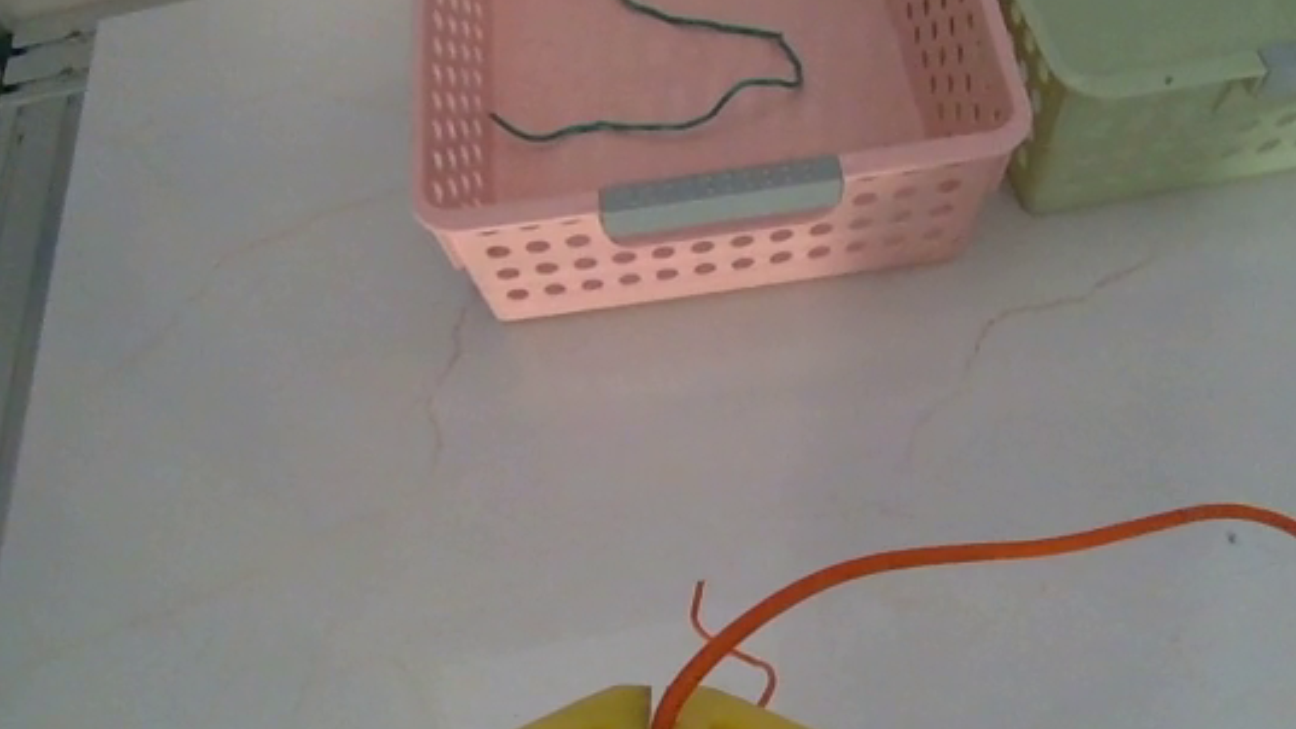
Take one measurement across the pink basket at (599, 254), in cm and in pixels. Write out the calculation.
Real span ≈ 21.4 cm
Edges: (416, 63), (1017, 63)
Span in the image = 1017 - 416 = 601 px
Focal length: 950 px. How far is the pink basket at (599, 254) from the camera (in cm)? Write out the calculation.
Distance = focal length · real span / span in the image = 950 · 21.4 / 601 = 33.8 cm
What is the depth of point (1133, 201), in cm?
38.2
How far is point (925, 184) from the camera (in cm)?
32.5
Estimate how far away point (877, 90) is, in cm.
41.9
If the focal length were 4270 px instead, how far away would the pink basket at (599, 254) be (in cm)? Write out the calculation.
Distance = focal length · real span / span in the image = 4270 · 21.4 / 601 = 152.0 cm
